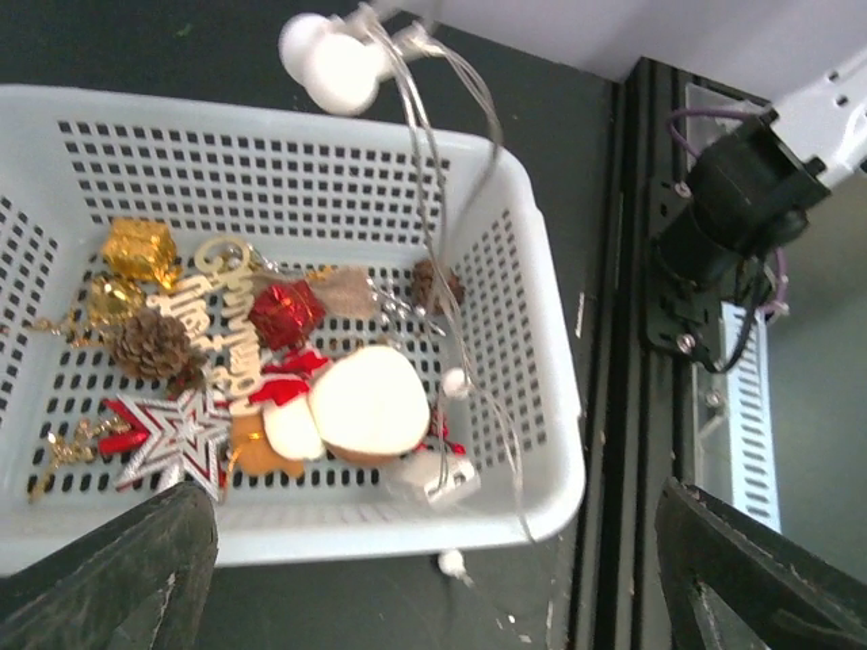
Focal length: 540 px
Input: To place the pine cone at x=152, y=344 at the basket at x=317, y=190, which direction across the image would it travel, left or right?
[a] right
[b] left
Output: [a]
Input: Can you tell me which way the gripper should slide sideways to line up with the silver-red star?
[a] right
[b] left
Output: [b]
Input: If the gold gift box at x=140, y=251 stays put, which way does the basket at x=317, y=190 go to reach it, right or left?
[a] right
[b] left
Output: [b]
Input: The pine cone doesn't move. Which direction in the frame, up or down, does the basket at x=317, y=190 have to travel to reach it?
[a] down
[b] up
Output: [a]
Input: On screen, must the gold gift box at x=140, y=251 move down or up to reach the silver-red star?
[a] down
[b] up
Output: [a]
